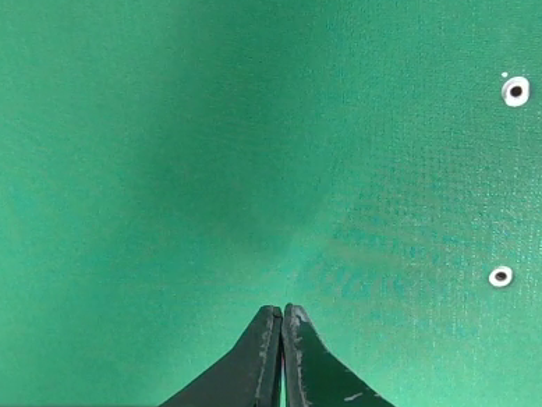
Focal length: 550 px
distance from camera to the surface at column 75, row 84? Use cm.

15.6 cm

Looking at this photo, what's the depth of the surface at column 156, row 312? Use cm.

18.4 cm

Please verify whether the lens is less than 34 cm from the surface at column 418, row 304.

yes

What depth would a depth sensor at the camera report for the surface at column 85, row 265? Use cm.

18.1 cm

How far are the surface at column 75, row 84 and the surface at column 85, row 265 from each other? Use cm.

6.0 cm

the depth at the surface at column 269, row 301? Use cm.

17.3 cm

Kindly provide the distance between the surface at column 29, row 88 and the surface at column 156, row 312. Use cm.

8.0 cm

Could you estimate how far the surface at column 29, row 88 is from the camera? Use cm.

15.9 cm

